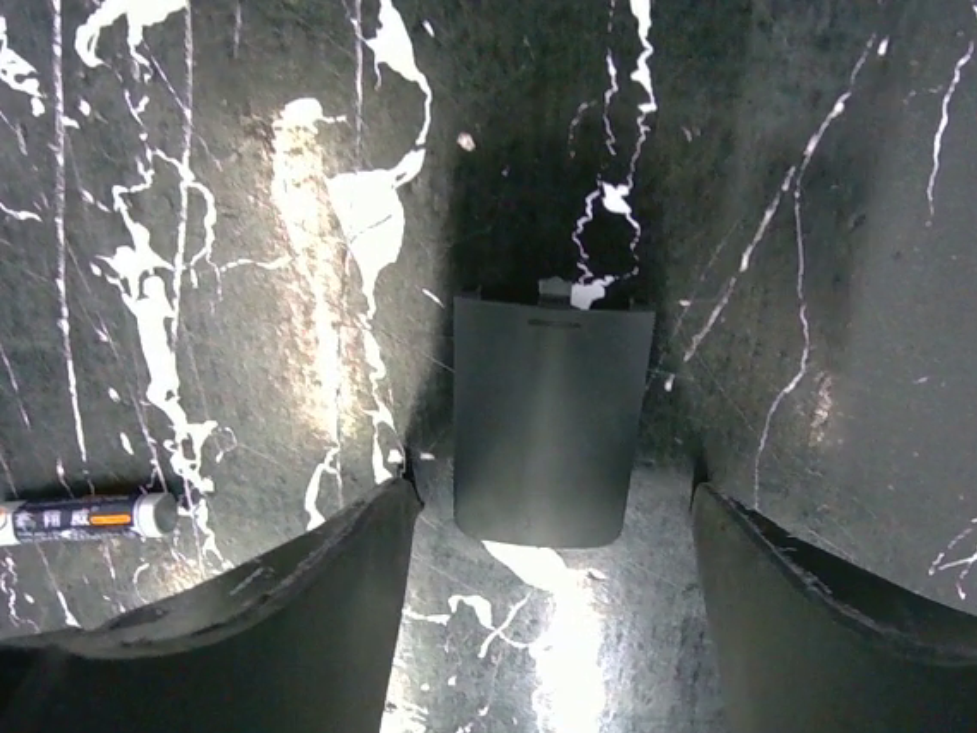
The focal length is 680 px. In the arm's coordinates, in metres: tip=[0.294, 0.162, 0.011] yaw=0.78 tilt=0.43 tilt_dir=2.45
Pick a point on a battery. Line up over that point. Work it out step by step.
Battery: at (146, 514)
Spot straight below the gripper: (548, 506)
Error right in the picture: about -0.088 m
Error up in the picture: about 0.001 m
Picture right, in the arm's axes = (cos(yaw), sin(yaw)) = (cos(0.78), sin(0.78)) = (0.711, 0.703)
Picture up, in the arm's axes = (-sin(yaw), cos(yaw)) = (-0.703, 0.711)
Move = error right * picture right + error up * picture up = -0.088 * (0.711, 0.703) + 0.001 * (-0.703, 0.711) = (-0.063, -0.061) m
Goal = tip + move = (0.294, 0.162) + (-0.063, -0.061) = (0.231, 0.101) m
Length of the move = sqrt((-0.063)^2 + (-0.061)^2) = 0.088 m
Lined up to begin with (within 0.02 m)? 0.088 >= 0.02, so no
